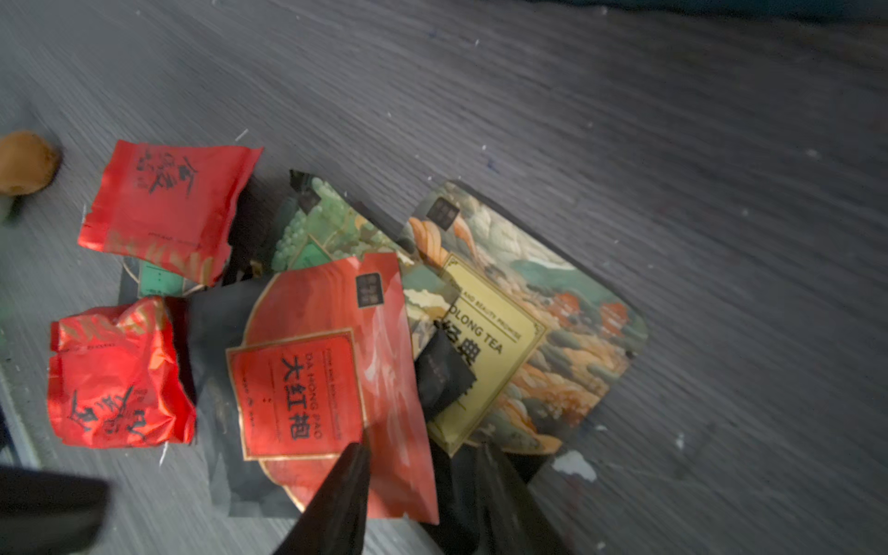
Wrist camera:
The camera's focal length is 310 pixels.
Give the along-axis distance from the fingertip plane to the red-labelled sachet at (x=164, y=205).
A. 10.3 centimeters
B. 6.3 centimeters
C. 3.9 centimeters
B
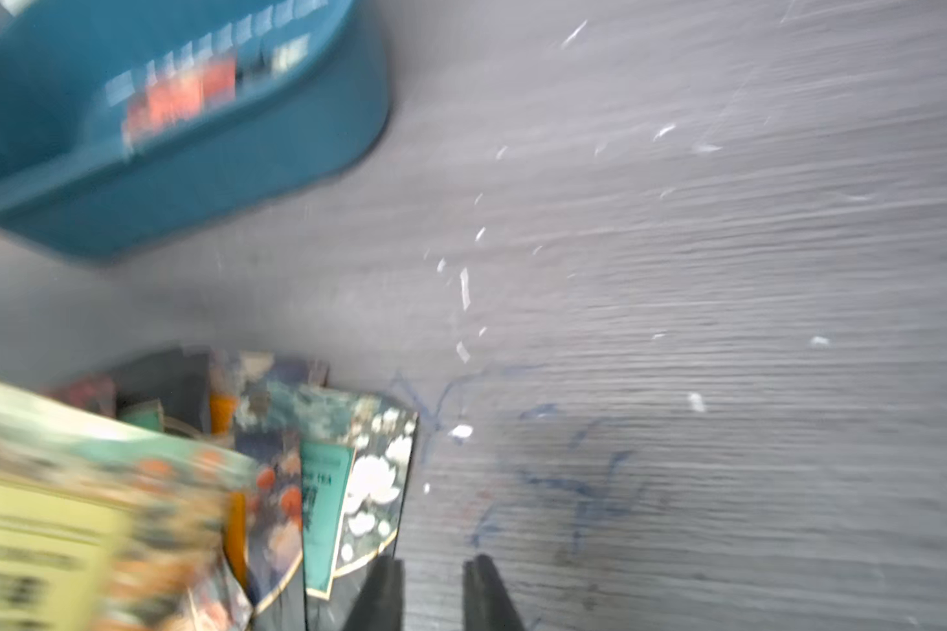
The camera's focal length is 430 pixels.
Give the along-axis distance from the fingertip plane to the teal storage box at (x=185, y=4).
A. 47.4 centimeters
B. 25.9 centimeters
B
